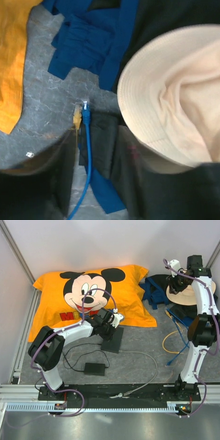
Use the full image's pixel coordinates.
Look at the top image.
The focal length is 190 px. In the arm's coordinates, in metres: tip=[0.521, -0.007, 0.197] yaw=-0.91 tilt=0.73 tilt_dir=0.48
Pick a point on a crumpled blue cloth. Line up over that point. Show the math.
Crumpled blue cloth: pixel (91, 43)
Spot straight below the gripper: (82, 103)
Gap right in the picture ≈ 0.011 m
Gap up in the picture ≈ 0.090 m
Picture right, in the arm's axes = (cos(yaw), sin(yaw)) = (cos(-0.91), sin(-0.91)) = (0.614, -0.790)
Picture up, in the arm's axes = (-sin(yaw), cos(yaw)) = (0.790, 0.614)
Move = gap right × picture right + gap up × picture up = 0.011 × (0.614, -0.790) + 0.090 × (0.790, 0.614) = (0.078, 0.047) m
Goal = tip + move = (0.521, -0.007) + (0.078, 0.047) = (0.599, 0.040) m
Distance to move = √(0.078² + 0.047²) = 0.091 m
Lined up already (within 0.02 m)? 0.091 ≥ 0.02, so no
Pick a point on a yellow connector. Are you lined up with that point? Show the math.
Yellow connector: pixel (77, 117)
Spot straight below the gripper: (82, 103)
Gap right in the picture ≈ -0.009 m
Gap up in the picture ≈ -0.023 m
Picture right, in the arm's axes = (cos(yaw), sin(yaw)) = (cos(-0.91), sin(-0.91)) = (0.614, -0.790)
Picture up, in the arm's axes = (-sin(yaw), cos(yaw)) = (0.790, 0.614)
Move = gap right × picture right + gap up × picture up = -0.009 × (0.614, -0.790) + (-0.023) × (0.790, 0.614) = (-0.024, -0.007) m
Goal = tip + move = (0.521, -0.007) + (-0.024, -0.007) = (0.497, -0.014) m
Distance to move = √((-0.024)² + (-0.007)²) = 0.025 m
Lined up (within 0.02 m)? 0.025 ≥ 0.02, so no
